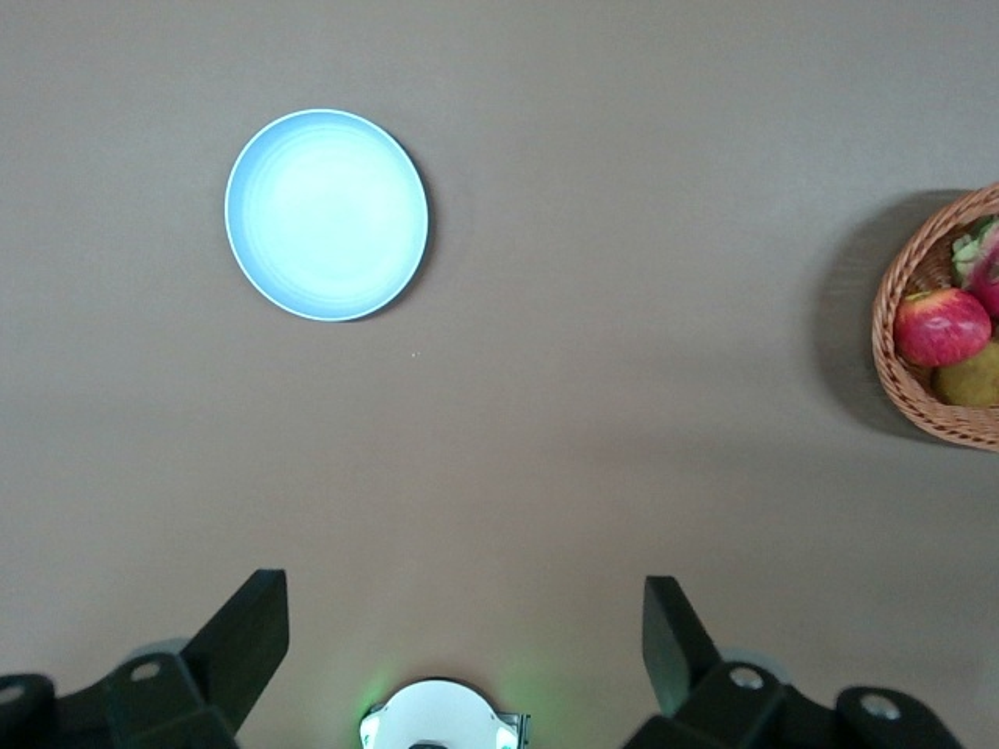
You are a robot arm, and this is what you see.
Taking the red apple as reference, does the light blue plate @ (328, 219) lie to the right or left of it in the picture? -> left
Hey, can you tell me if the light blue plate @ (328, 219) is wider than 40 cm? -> nope
